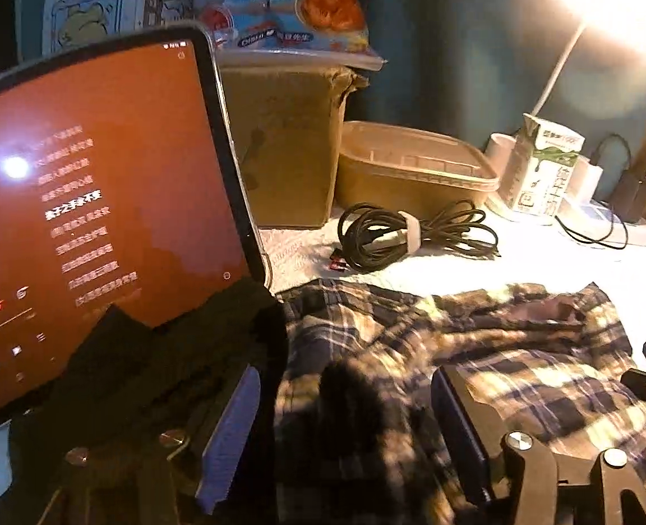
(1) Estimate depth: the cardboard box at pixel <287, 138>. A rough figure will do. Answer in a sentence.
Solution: It's roughly 231 mm from the lens.
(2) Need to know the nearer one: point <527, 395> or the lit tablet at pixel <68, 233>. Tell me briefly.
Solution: Point <527, 395>, I think.
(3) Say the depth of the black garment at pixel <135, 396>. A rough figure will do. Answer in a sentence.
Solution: I'd say 127 mm.
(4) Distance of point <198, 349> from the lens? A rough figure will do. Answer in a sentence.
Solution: The camera is 147 mm from point <198, 349>.
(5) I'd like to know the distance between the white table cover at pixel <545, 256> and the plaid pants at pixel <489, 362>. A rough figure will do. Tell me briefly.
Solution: Best guess: 215 mm.
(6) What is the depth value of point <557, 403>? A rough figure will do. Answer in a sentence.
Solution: The camera is 106 mm from point <557, 403>.
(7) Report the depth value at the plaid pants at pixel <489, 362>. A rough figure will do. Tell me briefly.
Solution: Looks like 135 mm.
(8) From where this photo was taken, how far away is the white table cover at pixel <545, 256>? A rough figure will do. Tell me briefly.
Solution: 287 mm or so.
